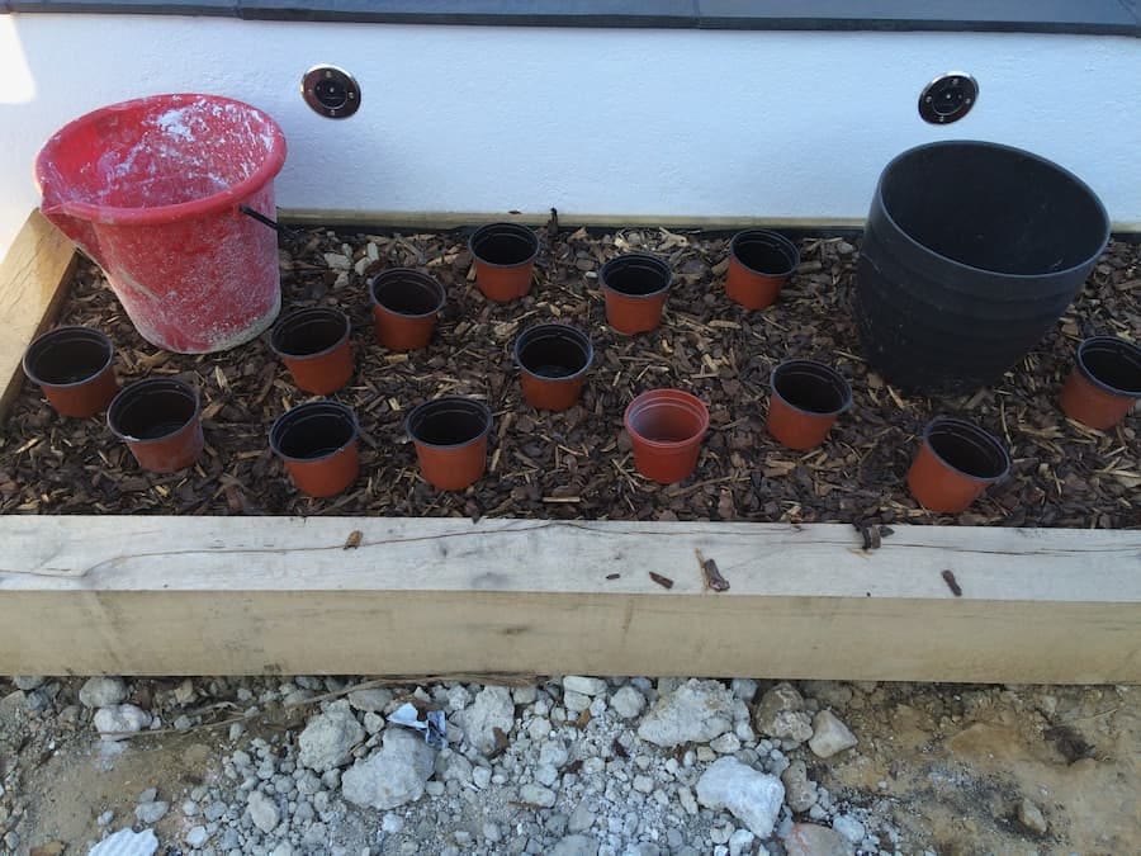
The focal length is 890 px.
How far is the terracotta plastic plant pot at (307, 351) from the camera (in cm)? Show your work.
Endpoints: (314, 307), (314, 395)
True size ≈ 24.9 cm
Apparent size = 395 - 307 = 88 px
Depth = focal length * true size / apparent size = 890 * 24.9 / 88 = 251.8 cm
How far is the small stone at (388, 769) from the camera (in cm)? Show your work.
Endpoints: (343, 772), (433, 772)
True size ≈ 20.9 cm
Apparent size = 433 - 343 = 90 px
Depth = focal length * true size / apparent size = 890 * 20.9 / 90 = 206.7 cm
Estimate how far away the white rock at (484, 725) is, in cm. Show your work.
Endpoints: (488, 685), (488, 756)
True size ≈ 17.5 cm
Apparent size = 756 - 685 = 71 px
Depth = focal length * true size / apparent size = 890 * 17.5 / 71 = 219.4 cm
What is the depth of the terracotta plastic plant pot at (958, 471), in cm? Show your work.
Endpoints: (910, 465), (1010, 464)
True size ≈ 25.5 cm
Apparent size = sqrt((1010 - 910)^2 + (465 - 464)^2) = 100 px
Depth = focal length * true size / apparent size = 890 * 25.5 / 100 = 226.9 cm
